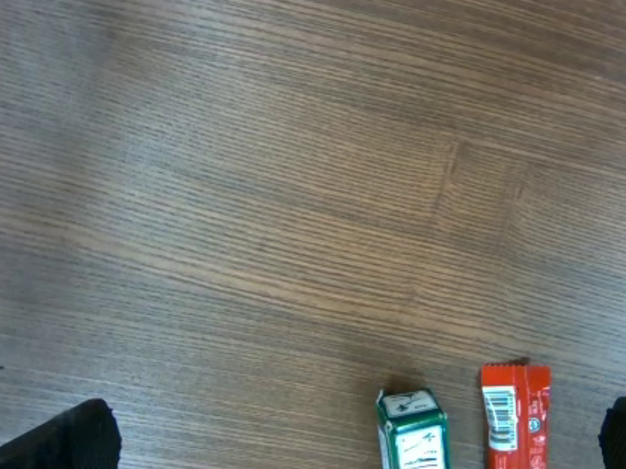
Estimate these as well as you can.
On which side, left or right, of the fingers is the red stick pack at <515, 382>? It's right for the red stick pack at <515, 382>.
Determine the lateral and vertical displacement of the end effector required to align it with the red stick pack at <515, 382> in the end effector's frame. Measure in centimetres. It's 7.7 centimetres to the right and 9.5 centimetres down in the gripper's frame.
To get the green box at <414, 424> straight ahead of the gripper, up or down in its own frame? To aim directly at the green box at <414, 424>, the end effector must shift, in its own frame, down.
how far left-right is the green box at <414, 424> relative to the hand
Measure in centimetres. It comes to 2.4 centimetres to the right.
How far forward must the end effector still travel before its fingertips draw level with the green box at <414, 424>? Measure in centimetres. That'd be 9.4 centimetres.
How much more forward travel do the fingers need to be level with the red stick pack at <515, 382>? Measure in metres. 0.123 metres forward.
